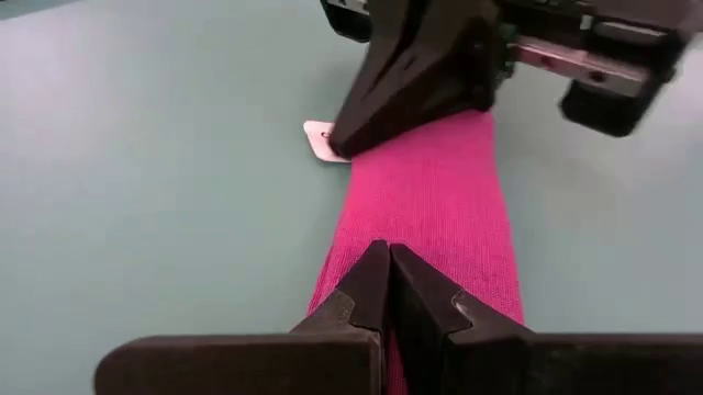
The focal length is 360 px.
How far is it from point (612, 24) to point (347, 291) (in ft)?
0.49

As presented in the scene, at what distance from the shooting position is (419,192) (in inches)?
5.22

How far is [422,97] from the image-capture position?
0.15 metres

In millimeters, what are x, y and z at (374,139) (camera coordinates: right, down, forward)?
(9, -27, 157)

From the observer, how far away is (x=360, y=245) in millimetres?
115

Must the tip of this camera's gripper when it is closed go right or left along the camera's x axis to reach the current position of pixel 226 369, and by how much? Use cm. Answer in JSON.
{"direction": "left", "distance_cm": 2.3}

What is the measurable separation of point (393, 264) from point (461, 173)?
2.60 inches

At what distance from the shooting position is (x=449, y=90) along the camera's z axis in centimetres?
16.0

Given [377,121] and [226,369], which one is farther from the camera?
[377,121]

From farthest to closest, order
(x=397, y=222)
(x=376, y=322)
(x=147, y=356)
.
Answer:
(x=397, y=222), (x=376, y=322), (x=147, y=356)

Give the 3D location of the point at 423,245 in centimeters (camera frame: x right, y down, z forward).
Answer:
(2.3, 1.5, 11.7)

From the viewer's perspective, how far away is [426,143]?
0.16m

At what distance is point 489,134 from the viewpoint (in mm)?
168

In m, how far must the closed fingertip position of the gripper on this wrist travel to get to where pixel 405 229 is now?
0.02

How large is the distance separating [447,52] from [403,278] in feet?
0.33

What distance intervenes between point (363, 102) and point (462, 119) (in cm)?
5.5

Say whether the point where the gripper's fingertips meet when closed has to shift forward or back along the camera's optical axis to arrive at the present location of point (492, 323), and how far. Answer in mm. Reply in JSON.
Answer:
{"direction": "back", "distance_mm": 49}

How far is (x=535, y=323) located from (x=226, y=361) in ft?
0.41

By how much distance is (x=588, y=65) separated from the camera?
14.1 cm

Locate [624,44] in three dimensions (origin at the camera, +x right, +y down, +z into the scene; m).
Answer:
(0.105, -0.061, 0.137)

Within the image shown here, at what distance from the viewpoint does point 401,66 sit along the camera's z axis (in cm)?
14.7

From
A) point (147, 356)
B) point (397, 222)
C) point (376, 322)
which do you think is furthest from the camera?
point (397, 222)

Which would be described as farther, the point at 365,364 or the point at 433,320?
the point at 433,320

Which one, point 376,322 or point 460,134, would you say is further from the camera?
point 460,134

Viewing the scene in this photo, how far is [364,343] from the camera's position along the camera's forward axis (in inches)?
1.39

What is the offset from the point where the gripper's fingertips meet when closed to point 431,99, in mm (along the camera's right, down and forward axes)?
(24, -64, 49)
